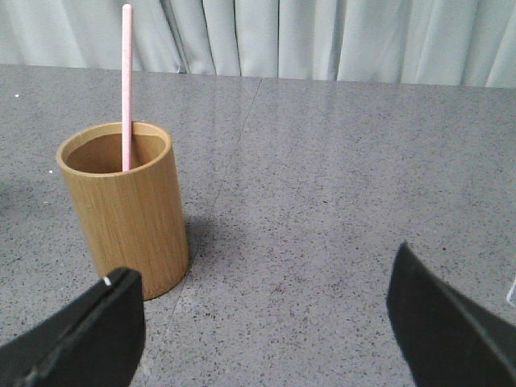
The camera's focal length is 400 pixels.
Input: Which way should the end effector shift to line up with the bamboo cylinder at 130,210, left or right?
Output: left
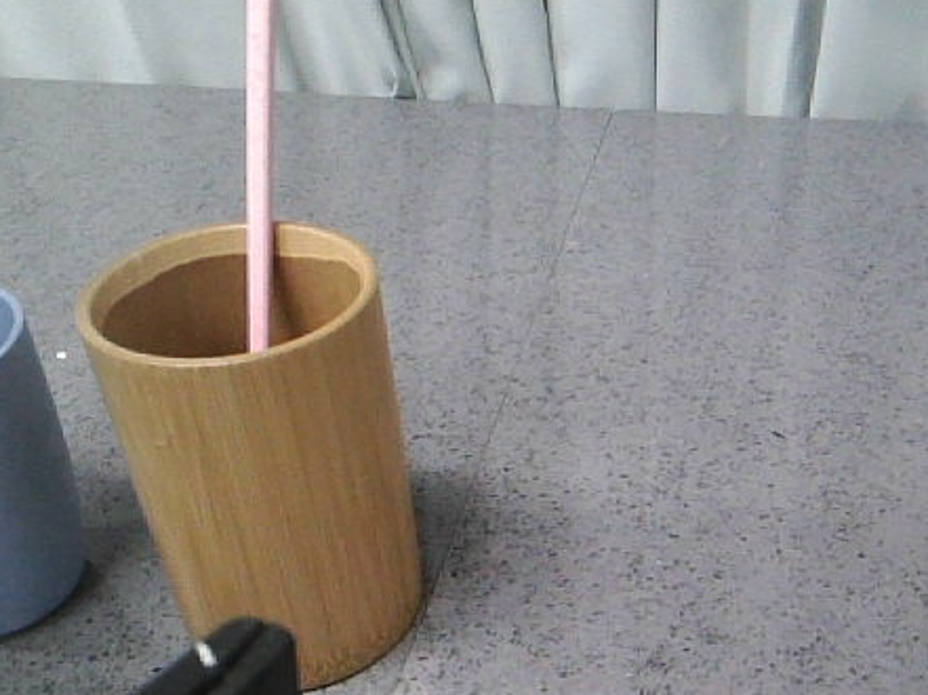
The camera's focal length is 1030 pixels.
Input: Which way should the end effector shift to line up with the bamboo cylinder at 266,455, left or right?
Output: left
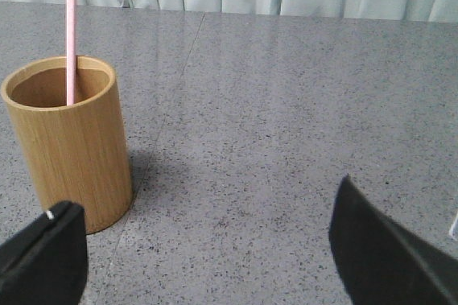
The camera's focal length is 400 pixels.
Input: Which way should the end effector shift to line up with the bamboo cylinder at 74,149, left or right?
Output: left
